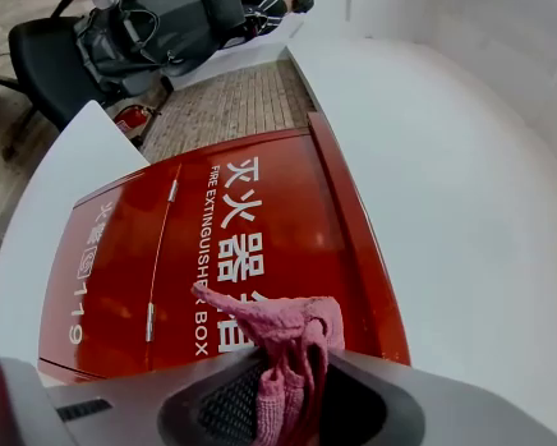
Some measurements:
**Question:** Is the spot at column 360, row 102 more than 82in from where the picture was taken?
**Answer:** No.

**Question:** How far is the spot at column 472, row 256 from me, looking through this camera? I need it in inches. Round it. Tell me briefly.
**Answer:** The spot at column 472, row 256 sits about 17in away.

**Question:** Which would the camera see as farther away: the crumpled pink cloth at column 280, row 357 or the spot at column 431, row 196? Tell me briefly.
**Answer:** It's the spot at column 431, row 196.

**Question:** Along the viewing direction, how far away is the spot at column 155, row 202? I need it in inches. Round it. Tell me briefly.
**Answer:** Approximately 10in.

